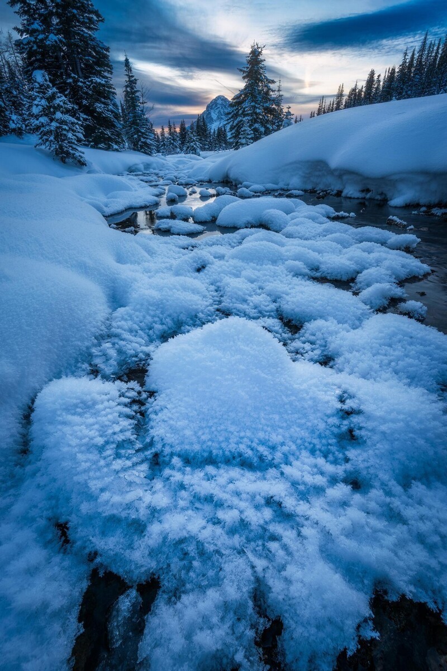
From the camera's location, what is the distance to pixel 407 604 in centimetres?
104

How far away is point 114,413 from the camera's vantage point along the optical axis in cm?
180

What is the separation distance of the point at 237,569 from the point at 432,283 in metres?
4.00

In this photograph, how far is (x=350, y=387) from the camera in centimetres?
192

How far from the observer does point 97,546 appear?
1203 mm

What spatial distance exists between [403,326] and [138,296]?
2.65m

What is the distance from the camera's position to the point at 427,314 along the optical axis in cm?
295

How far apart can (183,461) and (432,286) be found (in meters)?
3.78

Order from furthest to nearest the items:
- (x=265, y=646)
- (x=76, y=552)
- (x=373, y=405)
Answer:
(x=373, y=405), (x=76, y=552), (x=265, y=646)

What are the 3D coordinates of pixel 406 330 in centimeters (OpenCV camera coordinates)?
(159, -4, 236)

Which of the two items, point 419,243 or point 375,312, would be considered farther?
point 419,243

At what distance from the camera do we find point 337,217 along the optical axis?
6.68m

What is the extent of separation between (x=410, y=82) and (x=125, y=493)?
55751mm

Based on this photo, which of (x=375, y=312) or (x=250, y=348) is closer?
(x=250, y=348)

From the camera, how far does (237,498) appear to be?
1.37 meters

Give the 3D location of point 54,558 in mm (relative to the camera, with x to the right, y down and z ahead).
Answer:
(-729, 963, 1170)

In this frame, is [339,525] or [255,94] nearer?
[339,525]

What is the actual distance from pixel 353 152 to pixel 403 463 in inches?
367

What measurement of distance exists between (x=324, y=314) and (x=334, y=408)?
1344 millimetres

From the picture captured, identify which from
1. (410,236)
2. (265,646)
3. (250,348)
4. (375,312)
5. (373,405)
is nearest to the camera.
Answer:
(265,646)

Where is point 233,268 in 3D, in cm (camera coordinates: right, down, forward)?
(15, -97, 392)

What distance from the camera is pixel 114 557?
3.88 feet

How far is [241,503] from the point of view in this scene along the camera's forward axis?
4.42 ft
